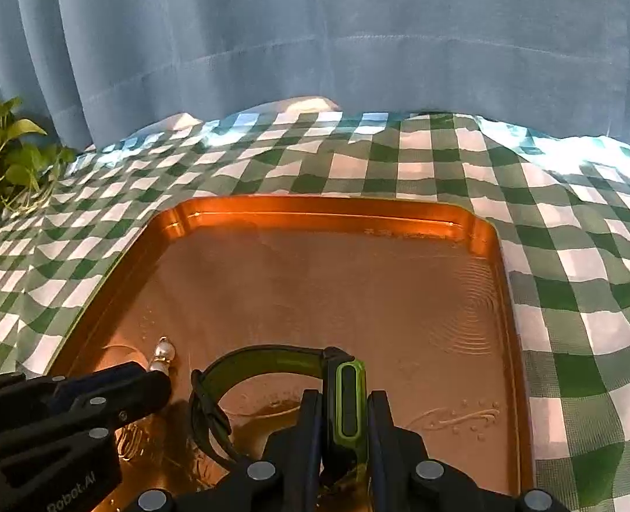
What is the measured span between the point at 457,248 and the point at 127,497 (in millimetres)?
236

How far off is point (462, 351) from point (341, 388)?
0.086 m

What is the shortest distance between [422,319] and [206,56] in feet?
1.338

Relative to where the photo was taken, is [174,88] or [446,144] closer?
[446,144]

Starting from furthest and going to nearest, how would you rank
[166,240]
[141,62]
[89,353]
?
[141,62]
[166,240]
[89,353]

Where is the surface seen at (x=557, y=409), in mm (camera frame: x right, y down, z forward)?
(110, 66, 123)

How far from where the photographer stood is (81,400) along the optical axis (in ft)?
0.351

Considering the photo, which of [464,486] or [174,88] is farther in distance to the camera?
[174,88]

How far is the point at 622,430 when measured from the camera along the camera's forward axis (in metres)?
0.100

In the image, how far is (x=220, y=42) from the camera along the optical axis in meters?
0.384

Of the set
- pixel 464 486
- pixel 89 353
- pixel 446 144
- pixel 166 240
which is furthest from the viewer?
pixel 446 144

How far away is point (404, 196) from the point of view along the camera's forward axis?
0.274m

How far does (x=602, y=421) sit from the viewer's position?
10.8 cm

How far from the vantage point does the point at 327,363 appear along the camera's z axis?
0.378 ft

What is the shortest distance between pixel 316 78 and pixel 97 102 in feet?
1.099

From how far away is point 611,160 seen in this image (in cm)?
31.3

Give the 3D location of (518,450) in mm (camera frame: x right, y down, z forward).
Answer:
(82, 76, 111)

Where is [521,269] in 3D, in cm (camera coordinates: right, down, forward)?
(12.6, 0.5, 19.4)

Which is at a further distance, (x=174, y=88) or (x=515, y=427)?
(x=174, y=88)

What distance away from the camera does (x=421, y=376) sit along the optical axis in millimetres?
153

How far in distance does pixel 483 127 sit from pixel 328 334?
293 mm

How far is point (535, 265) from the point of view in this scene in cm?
19.6

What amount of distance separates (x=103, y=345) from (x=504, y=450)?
0.230m
